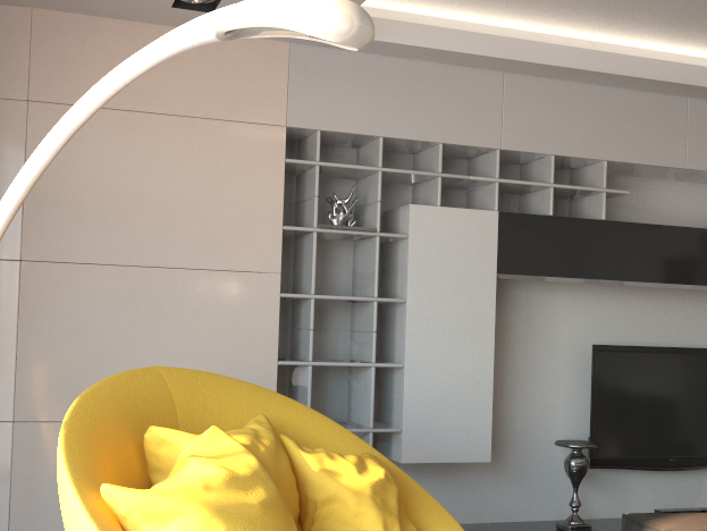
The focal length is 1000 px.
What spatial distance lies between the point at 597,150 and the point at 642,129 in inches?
12.3

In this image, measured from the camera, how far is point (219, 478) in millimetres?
2656

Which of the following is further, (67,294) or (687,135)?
(687,135)

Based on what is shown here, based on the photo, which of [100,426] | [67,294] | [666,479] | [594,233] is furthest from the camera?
[666,479]

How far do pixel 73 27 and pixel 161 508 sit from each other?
8.91ft

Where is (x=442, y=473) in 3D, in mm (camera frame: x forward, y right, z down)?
(5350, 478, 1126)

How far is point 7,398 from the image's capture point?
4317mm

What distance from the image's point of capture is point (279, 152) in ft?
15.6

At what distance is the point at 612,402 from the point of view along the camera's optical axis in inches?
219

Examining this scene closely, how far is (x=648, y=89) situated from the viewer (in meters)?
5.40

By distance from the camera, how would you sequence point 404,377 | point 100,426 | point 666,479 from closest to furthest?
point 100,426
point 404,377
point 666,479

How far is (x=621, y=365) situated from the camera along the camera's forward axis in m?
5.59

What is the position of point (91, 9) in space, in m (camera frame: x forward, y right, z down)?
(4.43, -1.14, -1.11)

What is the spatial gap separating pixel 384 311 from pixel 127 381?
2305mm

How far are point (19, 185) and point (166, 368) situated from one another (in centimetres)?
111

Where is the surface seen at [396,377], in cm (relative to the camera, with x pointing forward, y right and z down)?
(499, 22, 56)

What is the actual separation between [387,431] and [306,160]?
4.50 ft

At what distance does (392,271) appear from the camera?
5.14m

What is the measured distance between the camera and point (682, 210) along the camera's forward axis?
19.4ft

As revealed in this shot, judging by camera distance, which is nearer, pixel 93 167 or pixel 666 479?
pixel 93 167

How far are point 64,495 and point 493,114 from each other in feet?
10.8

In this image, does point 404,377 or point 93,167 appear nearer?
point 93,167

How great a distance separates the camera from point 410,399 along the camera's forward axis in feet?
16.1
